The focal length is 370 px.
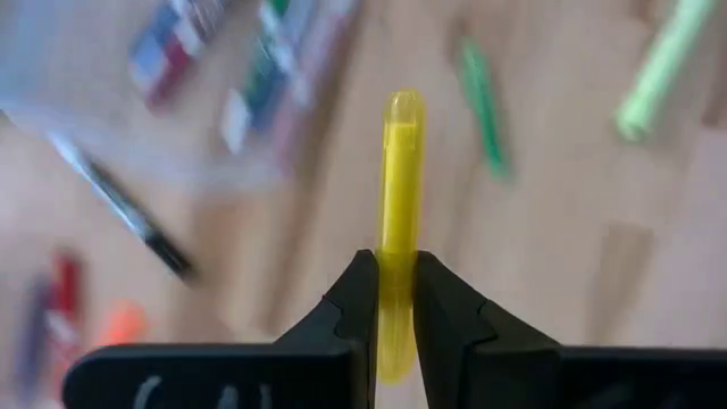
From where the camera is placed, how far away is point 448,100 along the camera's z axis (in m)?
0.236

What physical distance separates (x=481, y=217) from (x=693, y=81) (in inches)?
6.03

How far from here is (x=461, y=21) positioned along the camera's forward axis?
23.6 cm

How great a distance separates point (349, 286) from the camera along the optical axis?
8.0cm

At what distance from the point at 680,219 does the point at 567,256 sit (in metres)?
0.071

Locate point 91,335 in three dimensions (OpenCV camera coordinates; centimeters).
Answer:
(-19.2, 8.9, 25.4)

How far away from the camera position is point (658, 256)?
0.225 metres

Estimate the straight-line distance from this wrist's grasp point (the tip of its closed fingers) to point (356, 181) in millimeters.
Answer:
137

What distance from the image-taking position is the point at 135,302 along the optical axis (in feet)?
0.826

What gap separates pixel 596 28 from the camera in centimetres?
22.9

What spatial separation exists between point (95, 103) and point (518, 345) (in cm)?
30.7

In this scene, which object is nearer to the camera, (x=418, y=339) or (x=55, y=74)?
(x=418, y=339)

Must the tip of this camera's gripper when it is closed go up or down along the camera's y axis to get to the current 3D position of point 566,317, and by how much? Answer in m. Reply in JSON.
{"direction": "down", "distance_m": 0.049}

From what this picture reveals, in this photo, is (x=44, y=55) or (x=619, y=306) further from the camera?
(x=44, y=55)

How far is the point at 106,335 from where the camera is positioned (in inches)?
9.97

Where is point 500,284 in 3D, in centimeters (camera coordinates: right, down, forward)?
(8.5, 4.8, 23.2)

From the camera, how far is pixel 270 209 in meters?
0.245

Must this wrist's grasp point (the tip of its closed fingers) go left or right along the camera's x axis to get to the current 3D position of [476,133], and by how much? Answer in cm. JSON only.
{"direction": "right", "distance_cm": 6.0}

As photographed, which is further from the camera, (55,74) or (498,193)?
(55,74)

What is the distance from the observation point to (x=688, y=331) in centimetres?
22.3

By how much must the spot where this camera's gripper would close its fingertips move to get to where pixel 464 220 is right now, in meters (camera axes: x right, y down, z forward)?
(0.052, -0.011, 0.125)

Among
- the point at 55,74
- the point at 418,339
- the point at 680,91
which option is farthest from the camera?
the point at 55,74

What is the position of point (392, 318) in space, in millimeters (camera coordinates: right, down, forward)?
(7, 29, 96)

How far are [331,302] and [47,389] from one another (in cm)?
30.4

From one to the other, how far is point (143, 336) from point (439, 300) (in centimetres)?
25.2

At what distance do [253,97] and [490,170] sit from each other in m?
0.160

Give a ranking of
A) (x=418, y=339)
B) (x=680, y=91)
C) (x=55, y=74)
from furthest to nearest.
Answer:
(x=55, y=74)
(x=680, y=91)
(x=418, y=339)
